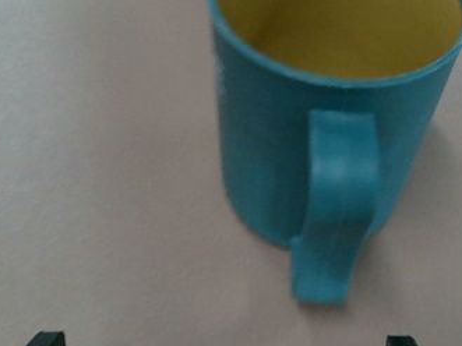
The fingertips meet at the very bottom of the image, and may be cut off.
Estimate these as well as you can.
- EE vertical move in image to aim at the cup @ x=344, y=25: Up
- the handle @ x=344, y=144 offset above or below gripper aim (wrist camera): Up 2.5in
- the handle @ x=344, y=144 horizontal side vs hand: Right
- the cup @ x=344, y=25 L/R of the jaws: Right
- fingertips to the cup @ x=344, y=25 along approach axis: 2.1in
